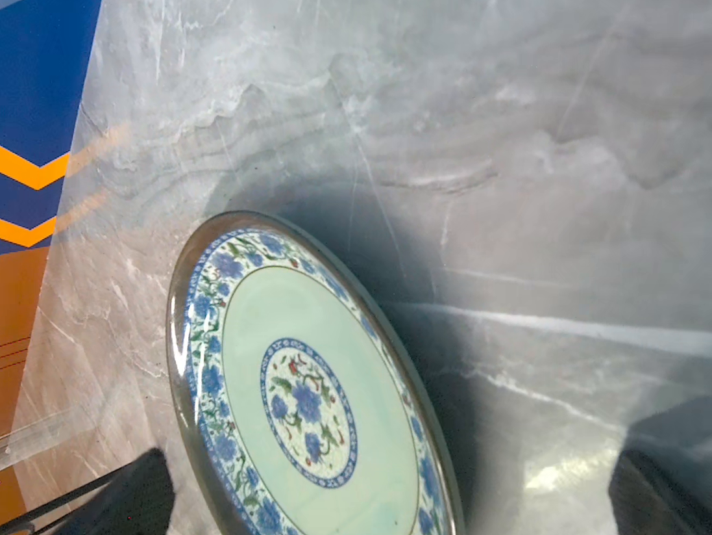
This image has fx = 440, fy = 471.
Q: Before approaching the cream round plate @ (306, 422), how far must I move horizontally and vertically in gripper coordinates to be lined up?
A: Move 0.032 m left and 0.047 m down.
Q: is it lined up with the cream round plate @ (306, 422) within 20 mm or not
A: No
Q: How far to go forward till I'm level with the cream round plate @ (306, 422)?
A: Around 0.053 m to go.
